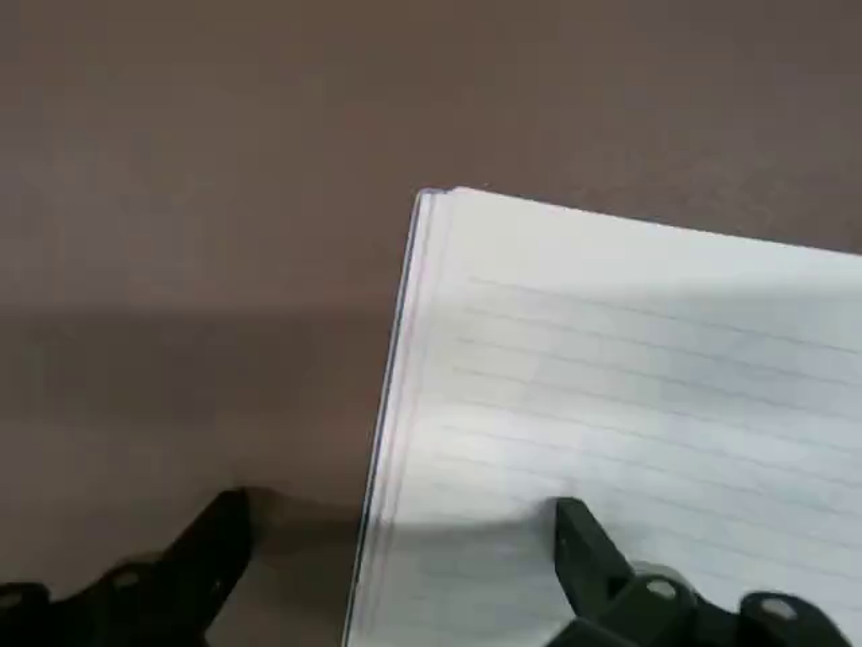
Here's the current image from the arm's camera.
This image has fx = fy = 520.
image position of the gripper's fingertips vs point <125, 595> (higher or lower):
Higher
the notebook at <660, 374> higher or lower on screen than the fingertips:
Higher
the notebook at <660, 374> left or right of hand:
Right
